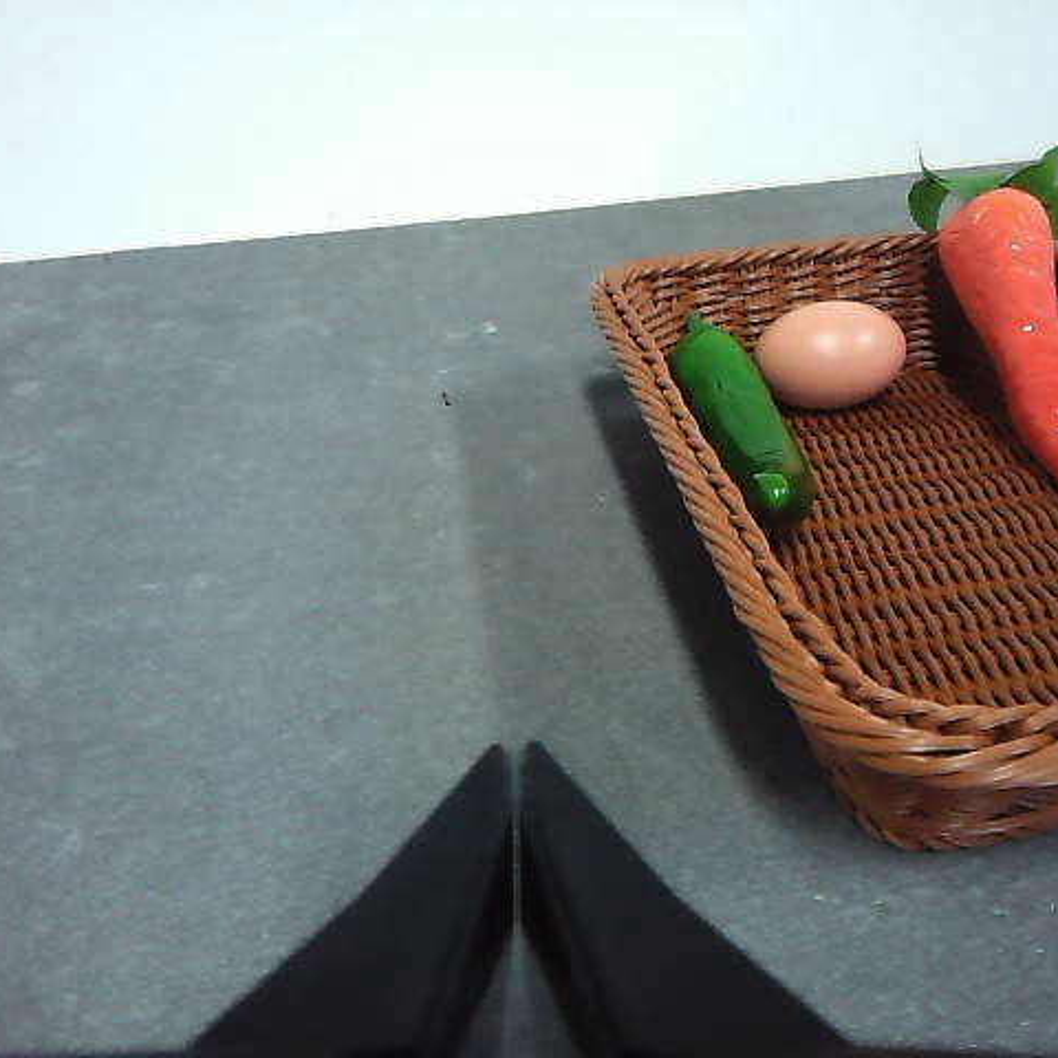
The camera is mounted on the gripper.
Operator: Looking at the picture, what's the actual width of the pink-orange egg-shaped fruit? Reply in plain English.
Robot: The span of the pink-orange egg-shaped fruit from edge to edge is 60 mm.
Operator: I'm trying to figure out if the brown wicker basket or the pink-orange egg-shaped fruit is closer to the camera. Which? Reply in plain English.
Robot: Between the pink-orange egg-shaped fruit and the brown wicker basket, the nearer to the camera turns out to be the brown wicker basket.
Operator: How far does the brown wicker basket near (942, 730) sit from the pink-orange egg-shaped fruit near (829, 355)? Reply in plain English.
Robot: The distance separating the pink-orange egg-shaped fruit and the brown wicker basket is roughly 228 mm.
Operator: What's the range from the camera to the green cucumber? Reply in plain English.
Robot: The photo places the green cucumber at a depth of 359 mm.
